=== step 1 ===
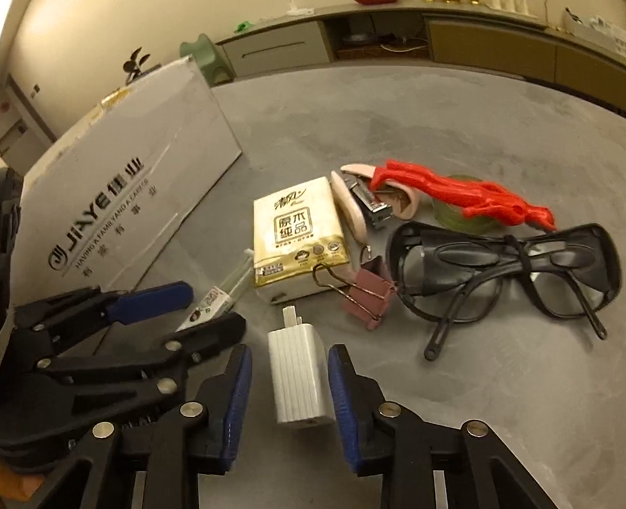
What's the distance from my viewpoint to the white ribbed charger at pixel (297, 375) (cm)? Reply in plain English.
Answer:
The camera depth at the white ribbed charger at pixel (297, 375) is 10.5 cm.
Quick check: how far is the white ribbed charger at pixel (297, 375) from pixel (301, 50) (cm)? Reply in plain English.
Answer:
The white ribbed charger at pixel (297, 375) and pixel (301, 50) sit about 157.4 cm from each other.
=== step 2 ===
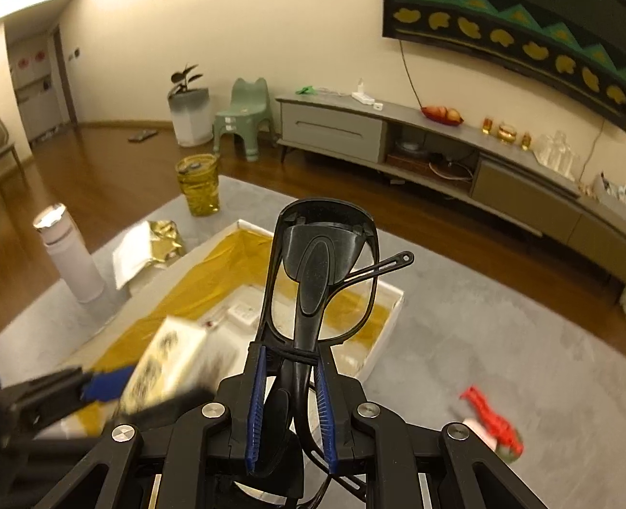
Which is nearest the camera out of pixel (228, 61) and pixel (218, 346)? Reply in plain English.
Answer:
Weighing pixel (228, 61) against pixel (218, 346) for camera distance, the nearer is pixel (218, 346).
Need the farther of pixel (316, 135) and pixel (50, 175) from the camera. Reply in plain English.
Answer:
As for pixel (316, 135) and pixel (50, 175), the farther away is pixel (50, 175).
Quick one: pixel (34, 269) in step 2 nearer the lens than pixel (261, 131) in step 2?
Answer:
Yes
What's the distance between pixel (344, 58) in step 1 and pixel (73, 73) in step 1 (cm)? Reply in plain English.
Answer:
A string stretched from pixel (344, 58) in step 1 to pixel (73, 73) in step 1 would measure 320.3 cm.
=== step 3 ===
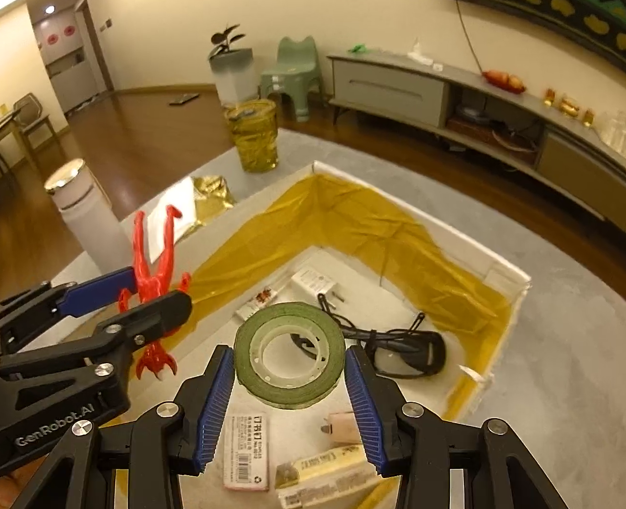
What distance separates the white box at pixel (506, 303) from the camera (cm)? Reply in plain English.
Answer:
The distance between the lens and the white box at pixel (506, 303) is 19.7 cm.
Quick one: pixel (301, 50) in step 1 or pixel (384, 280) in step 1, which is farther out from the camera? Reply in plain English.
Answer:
Checking pixel (384, 280) in step 1 against pixel (301, 50) in step 1, the farther from the camera turns out to be pixel (301, 50) in step 1.
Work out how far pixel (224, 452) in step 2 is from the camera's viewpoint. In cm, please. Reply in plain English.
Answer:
The picture puts pixel (224, 452) in step 2 at a depth of 6.0 cm.
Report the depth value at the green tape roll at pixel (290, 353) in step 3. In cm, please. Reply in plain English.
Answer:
The distance from the camera to the green tape roll at pixel (290, 353) in step 3 comes out to 27.3 cm.
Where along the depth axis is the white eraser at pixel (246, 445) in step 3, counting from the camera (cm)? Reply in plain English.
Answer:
The depth of the white eraser at pixel (246, 445) in step 3 is 20.2 cm.
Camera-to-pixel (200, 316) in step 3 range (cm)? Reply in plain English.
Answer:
Pixel (200, 316) in step 3 sits 27.0 cm from the camera.
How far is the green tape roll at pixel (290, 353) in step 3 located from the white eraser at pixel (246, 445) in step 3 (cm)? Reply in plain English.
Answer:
Measured point to point, the green tape roll at pixel (290, 353) in step 3 and the white eraser at pixel (246, 445) in step 3 are 9.8 cm apart.
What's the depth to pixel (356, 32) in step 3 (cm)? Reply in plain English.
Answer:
The distance from the camera to pixel (356, 32) in step 3 is 140.0 cm.
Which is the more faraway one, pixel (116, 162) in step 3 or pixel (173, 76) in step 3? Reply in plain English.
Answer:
Of pixel (116, 162) in step 3 and pixel (173, 76) in step 3, the one sitting further away is pixel (173, 76) in step 3.
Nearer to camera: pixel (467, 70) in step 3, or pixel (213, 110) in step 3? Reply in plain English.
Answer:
Weighing pixel (467, 70) in step 3 against pixel (213, 110) in step 3 for camera distance, the nearer is pixel (467, 70) in step 3.
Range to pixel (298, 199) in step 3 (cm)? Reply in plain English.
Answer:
Pixel (298, 199) in step 3 has a depth from the camera of 28.8 cm.
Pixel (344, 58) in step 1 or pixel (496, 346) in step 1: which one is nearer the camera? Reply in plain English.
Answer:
Measured from the camera, the closer of pixel (344, 58) in step 1 and pixel (496, 346) in step 1 is pixel (496, 346) in step 1.
